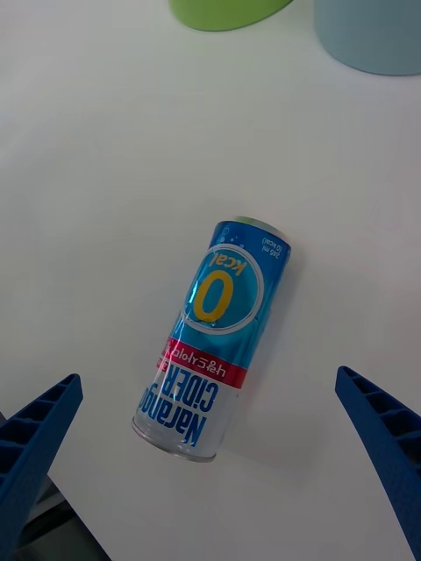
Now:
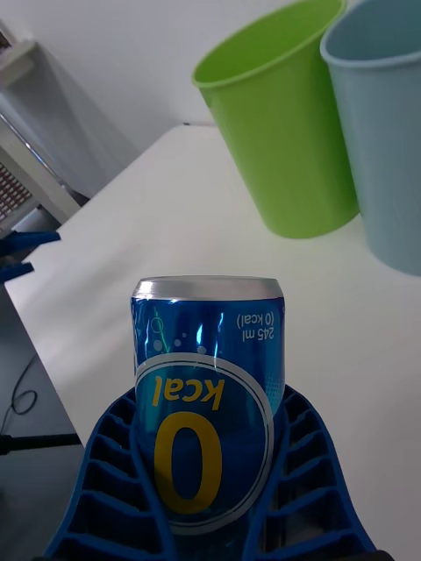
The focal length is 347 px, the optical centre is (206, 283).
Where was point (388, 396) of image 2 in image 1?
[334, 234]
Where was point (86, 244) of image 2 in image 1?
out of view
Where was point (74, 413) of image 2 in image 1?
out of view
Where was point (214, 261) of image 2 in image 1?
[103, 73]
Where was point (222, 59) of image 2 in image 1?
out of view
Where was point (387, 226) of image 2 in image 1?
out of view
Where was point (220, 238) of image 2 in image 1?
[110, 39]
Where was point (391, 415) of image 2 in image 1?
[337, 256]
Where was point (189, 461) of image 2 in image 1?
moved
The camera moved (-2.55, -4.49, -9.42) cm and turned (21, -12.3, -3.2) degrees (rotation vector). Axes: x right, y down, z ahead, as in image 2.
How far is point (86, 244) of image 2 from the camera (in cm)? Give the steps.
Match in image 1: out of view, so can't triangulate
Depth by eye ≈ 72.8 cm
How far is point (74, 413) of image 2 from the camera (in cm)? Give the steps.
Match in image 1: out of view, so can't triangulate
Depth by eye ≈ 45.0 cm
